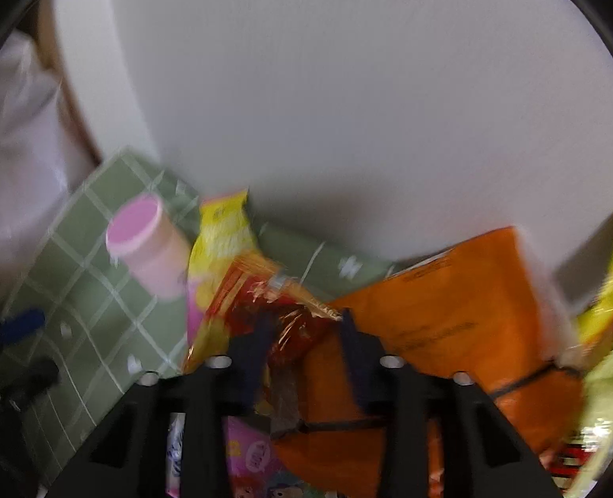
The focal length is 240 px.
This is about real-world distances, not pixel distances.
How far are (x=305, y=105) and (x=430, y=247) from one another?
0.109 meters

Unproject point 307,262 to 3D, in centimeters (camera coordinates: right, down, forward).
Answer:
(0.1, 1.0, 17.2)

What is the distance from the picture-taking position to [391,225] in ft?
0.472

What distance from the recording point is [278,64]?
0.328ft

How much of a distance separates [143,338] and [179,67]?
0.205 metres

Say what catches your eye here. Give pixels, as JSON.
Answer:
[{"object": "large orange bag", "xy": [455, 306]}]

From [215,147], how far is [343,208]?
113mm

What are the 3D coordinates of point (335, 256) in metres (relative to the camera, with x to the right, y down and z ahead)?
(0.020, 0.006, 0.174)

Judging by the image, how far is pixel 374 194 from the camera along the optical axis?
135mm

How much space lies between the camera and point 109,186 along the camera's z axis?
170 millimetres

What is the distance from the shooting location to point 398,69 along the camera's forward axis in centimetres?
7.6

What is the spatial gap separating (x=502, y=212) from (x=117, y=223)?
237 millimetres

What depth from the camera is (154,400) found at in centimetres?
5.1

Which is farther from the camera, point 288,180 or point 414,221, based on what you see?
point 288,180

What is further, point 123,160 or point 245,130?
point 123,160

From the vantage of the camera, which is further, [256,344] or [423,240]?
[423,240]

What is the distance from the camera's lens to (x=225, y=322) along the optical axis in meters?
0.111

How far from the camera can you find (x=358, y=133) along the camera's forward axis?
0.365 feet
